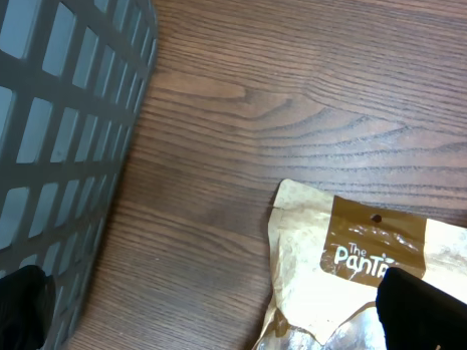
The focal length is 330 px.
Relative to the end effector, the snack bag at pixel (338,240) falls on the right.
Along the tool axis, the snack bag sits beyond the tool tip by 12 centimetres.
In the wrist camera image, the vertical offset of the grey basket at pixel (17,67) from the gripper's pointing line is 5 centimetres up.
The forward distance from the fingertips along the gripper's pointing direction to the grey basket is 5 centimetres.
Relative to my fingers, the grey basket is on my left.
